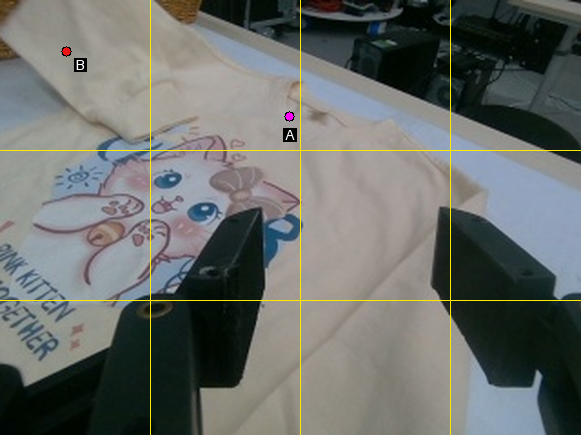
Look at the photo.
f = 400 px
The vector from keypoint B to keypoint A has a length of 22.4 cm.
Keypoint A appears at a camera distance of 40.2 cm.
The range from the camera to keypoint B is 39.3 cm.
